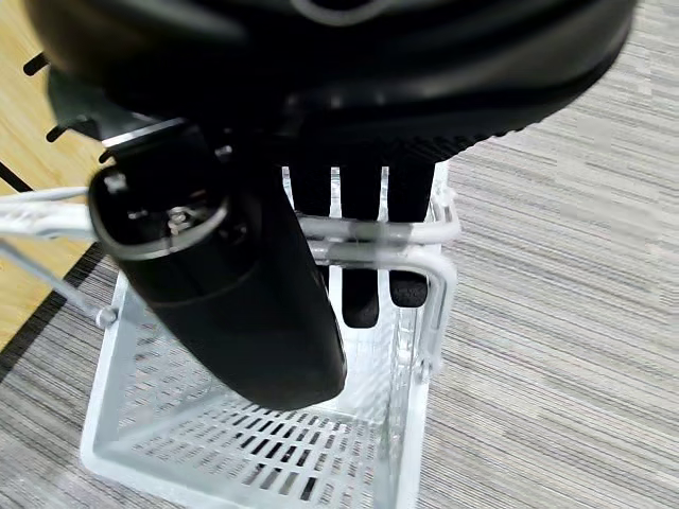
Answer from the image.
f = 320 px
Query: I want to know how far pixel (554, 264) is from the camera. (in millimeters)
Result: 705 millimeters
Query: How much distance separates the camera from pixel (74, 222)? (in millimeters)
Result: 128 millimeters
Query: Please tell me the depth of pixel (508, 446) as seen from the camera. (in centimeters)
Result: 54.3 centimeters
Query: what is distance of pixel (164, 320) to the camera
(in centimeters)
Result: 6.6 centimeters
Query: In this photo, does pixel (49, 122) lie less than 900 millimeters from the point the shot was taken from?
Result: yes
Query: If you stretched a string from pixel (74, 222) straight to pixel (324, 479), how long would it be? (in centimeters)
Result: 26.7 centimeters
